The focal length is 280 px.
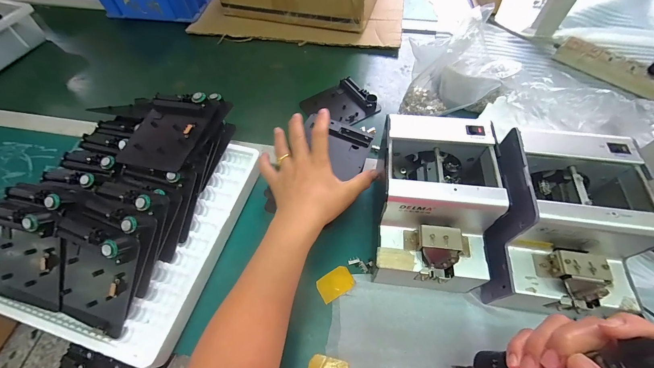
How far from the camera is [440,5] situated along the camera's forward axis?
2.462 ft

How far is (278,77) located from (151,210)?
1.290ft

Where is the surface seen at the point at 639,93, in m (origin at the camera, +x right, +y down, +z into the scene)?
(0.596, -0.173, 0.537)

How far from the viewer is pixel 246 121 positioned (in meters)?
0.565

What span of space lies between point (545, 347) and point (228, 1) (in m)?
0.859

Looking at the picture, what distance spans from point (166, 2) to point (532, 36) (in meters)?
0.895

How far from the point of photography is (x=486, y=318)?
0.354 metres

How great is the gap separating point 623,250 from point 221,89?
681mm

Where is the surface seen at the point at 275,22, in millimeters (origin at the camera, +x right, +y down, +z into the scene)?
(-127, -400, 697)

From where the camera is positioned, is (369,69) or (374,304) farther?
(369,69)

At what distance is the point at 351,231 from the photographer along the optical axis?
1.333 ft

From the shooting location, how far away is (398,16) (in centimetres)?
71.7

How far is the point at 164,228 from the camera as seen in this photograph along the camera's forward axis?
37.1 cm

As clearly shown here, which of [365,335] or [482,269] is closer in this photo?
[482,269]

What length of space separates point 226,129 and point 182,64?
1.018 feet

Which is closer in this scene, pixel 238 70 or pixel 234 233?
pixel 234 233

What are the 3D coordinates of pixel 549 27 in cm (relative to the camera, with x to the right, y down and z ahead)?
(50.5, -35.5, 64.1)

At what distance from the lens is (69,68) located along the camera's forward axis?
29.51 inches

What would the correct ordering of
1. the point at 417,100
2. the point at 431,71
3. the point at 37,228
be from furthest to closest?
1. the point at 417,100
2. the point at 431,71
3. the point at 37,228

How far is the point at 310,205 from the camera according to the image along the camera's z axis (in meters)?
0.311

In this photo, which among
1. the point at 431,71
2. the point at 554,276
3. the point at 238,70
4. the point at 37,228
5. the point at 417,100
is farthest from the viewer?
the point at 238,70

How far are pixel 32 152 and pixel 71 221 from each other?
32.5 cm

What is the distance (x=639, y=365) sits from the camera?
173 mm
